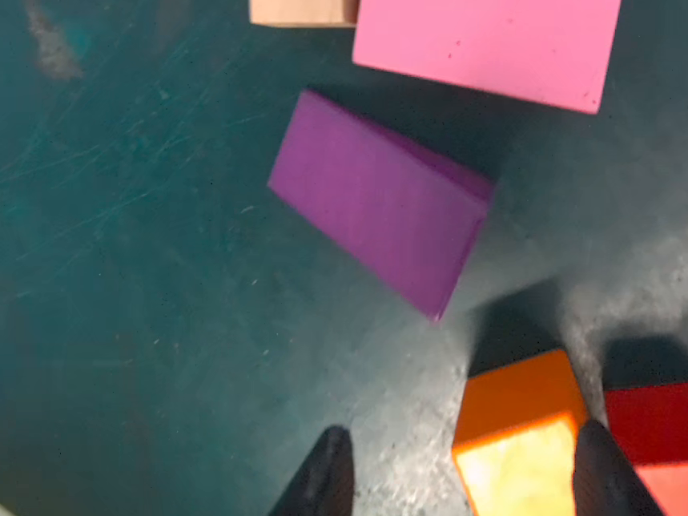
The z-distance from the camera to the spot at (222, 298) is 17.3 centimeters.
The z-distance from the camera to the oblong brick near (381, 200) is 13.2 centimeters.
The z-distance from the camera to the spot at (118, 95) is 16.8 centimeters.
The z-distance from the camera to the spot at (166, 243) is 17.5 centimeters.
The z-distance from the camera to the spot at (590, 376) is 14.1 centimeters.
